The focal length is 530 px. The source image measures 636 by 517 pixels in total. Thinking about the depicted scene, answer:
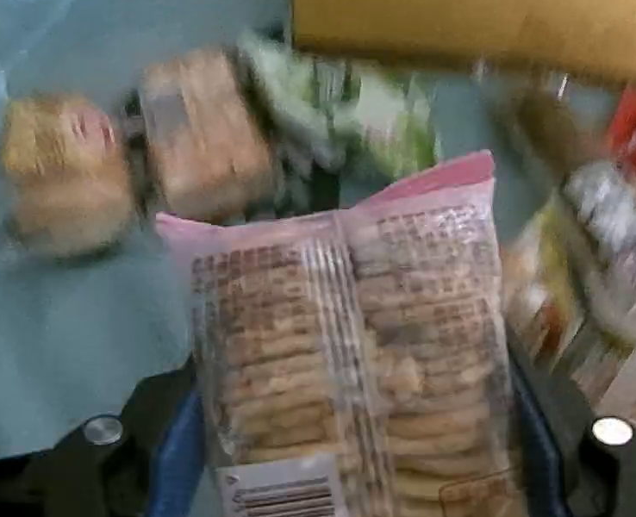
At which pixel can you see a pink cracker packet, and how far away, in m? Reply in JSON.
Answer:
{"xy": [357, 378], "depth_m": 0.097}

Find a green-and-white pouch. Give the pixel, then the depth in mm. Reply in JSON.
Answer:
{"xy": [339, 102], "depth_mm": 217}

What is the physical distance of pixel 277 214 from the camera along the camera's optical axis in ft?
0.728

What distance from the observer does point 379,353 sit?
0.098 meters

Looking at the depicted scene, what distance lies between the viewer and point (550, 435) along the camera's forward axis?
0.080 metres

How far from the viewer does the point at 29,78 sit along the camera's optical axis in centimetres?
25.7

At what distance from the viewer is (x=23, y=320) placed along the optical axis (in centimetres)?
19.2

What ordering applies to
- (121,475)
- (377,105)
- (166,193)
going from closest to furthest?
(121,475)
(166,193)
(377,105)

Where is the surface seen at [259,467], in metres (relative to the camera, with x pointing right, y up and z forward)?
(-0.011, -0.039, 0.093)

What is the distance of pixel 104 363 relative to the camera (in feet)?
0.610

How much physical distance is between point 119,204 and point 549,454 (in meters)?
0.173

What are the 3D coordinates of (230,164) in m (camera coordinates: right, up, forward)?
(-0.035, 0.037, 0.204)

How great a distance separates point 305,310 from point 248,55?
6.86 inches

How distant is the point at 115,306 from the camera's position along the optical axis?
0.651 feet

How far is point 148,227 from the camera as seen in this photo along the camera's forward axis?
0.216 metres

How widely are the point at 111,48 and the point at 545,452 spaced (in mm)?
292

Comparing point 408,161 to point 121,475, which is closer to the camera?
point 121,475

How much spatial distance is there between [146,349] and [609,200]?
0.180 metres

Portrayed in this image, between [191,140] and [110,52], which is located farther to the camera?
[110,52]
